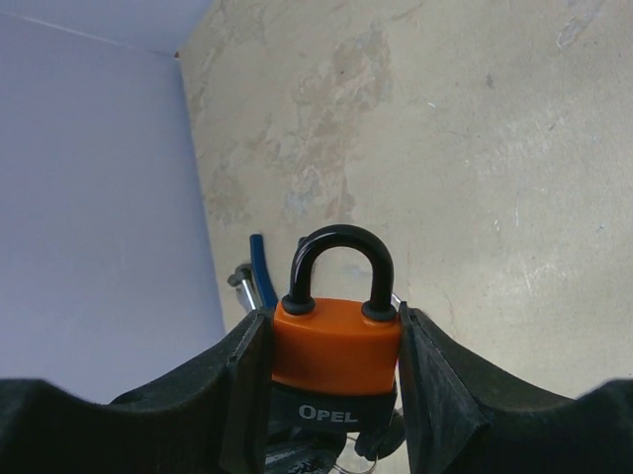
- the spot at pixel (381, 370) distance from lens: 0.135 metres
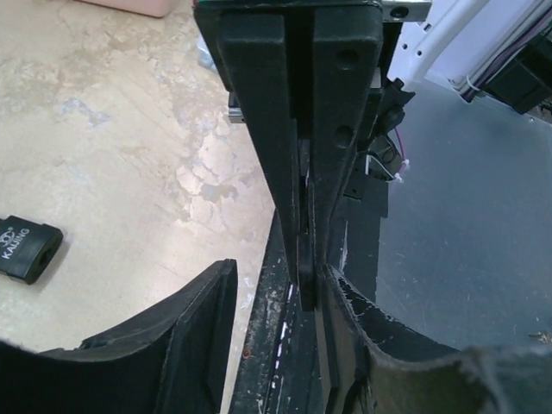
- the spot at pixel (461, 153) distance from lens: 0.657 metres
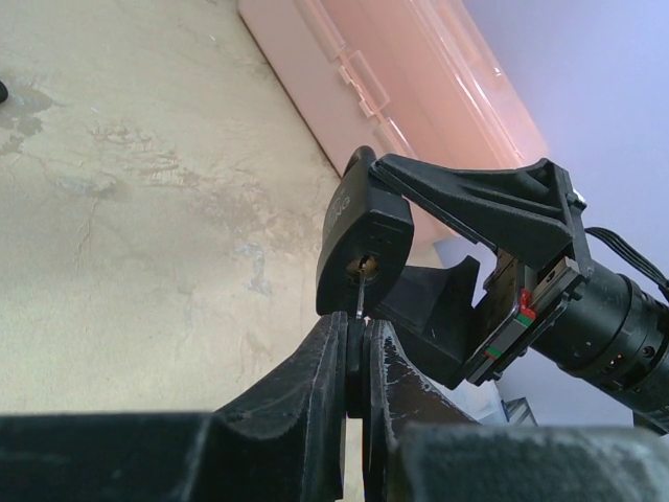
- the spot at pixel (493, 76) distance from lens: 0.550 metres
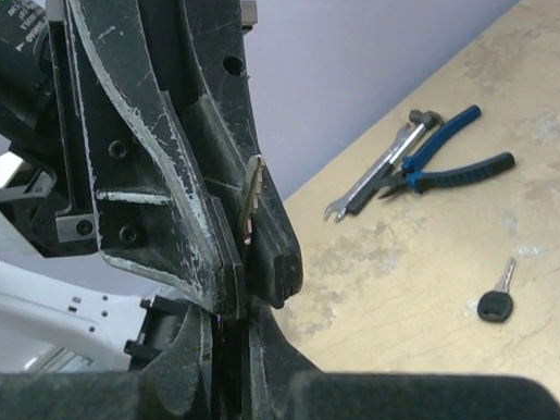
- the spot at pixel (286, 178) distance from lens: 0.744 metres
